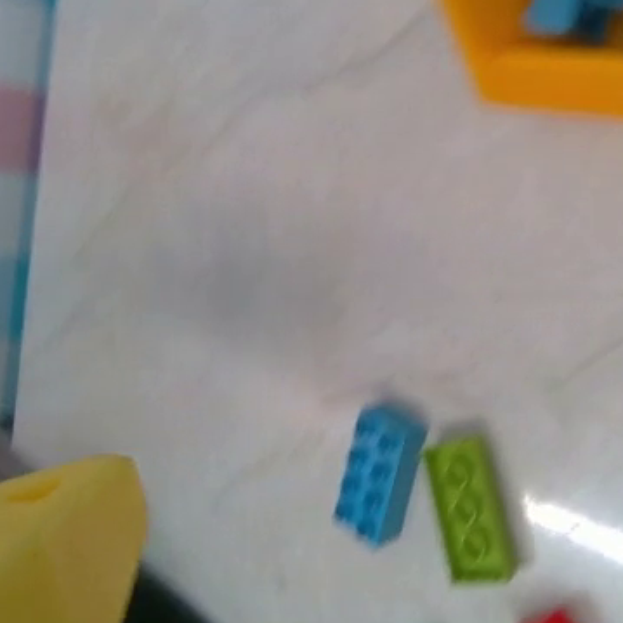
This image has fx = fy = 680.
For a loop over y counting up from 0 in top-left-origin pixel coordinates, which is reached first, the green lego at pixel column 479, row 545 or the blue lego at pixel column 391, row 436?
Answer:
the blue lego
Looking from the bottom of the picture upward, is the blue lego at pixel column 391, row 436 seen earlier than the green lego at pixel column 479, row 545?
Answer:
no
